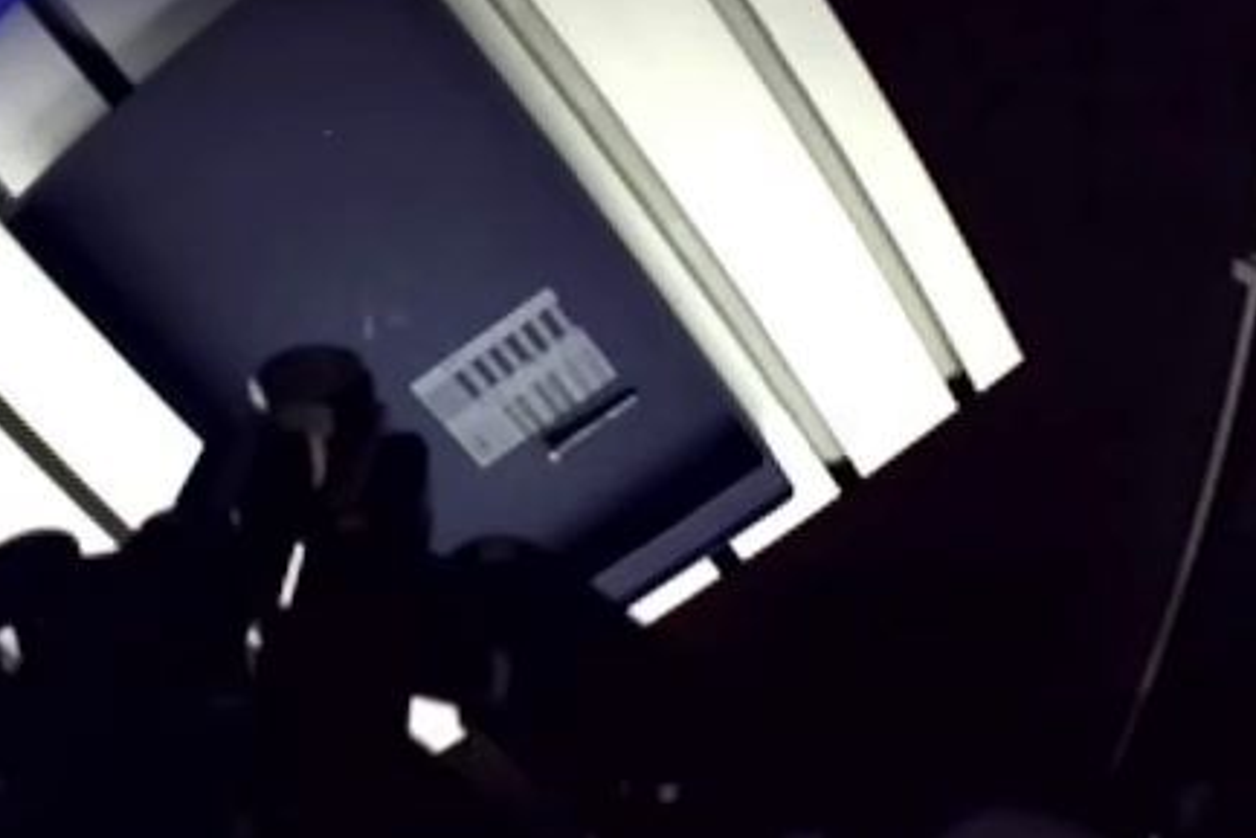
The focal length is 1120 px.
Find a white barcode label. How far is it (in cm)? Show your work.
Pixel: (526, 369)
Opposite edges: (449, 431), (581, 330)
Apparent size = √((581 − 449)² + (431 − 330)²) = 166 px
Physical size ≈ 5.0 cm
Distance = focal length × physical size ÷ apparent size = 1120 × 5.0 ÷ 166 = 33.7 cm
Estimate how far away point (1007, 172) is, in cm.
130.7
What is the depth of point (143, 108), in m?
0.268
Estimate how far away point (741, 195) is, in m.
0.320
